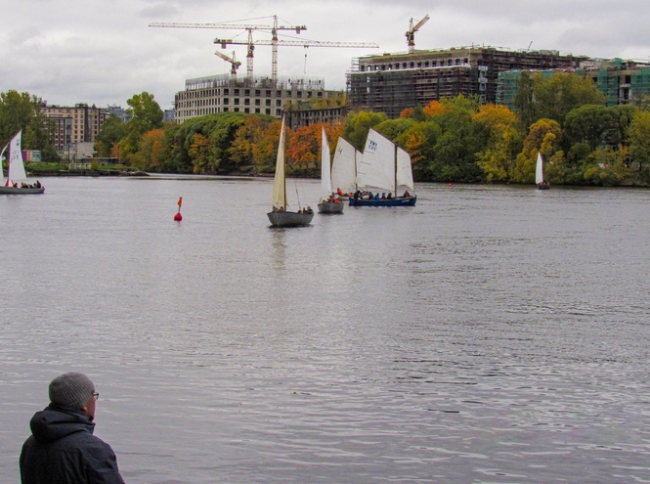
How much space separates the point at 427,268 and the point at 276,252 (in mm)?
10324

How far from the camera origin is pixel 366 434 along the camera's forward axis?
16.9 meters

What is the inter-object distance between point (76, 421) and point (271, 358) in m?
15.1

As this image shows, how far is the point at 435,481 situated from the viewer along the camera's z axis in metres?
14.7

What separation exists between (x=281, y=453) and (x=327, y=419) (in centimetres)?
207

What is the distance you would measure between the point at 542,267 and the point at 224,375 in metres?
26.9

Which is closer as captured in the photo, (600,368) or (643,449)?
(643,449)

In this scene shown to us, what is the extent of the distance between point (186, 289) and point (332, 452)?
20.6 meters

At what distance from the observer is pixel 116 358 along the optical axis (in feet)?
75.0

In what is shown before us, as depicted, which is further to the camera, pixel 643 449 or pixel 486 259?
pixel 486 259

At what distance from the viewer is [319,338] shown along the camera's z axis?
1024 inches

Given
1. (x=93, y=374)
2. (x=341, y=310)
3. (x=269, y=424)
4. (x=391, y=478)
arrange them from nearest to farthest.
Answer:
(x=391, y=478) < (x=269, y=424) < (x=93, y=374) < (x=341, y=310)

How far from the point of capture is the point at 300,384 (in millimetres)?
20406

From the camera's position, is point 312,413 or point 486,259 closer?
point 312,413

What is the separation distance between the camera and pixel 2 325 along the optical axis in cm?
2733

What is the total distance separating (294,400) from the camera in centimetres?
1911

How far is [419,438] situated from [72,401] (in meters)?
9.64

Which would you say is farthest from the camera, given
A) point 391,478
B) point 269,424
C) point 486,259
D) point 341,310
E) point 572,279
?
point 486,259

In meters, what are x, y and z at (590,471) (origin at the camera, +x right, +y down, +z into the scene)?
(4.17, 3.61, 15.19)

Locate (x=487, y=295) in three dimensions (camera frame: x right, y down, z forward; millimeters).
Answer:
(5834, 1933, 34781)

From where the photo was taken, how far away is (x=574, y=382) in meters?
21.0

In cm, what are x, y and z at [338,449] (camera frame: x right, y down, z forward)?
(23, 344, 1606)

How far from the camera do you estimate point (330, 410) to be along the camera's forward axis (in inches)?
726
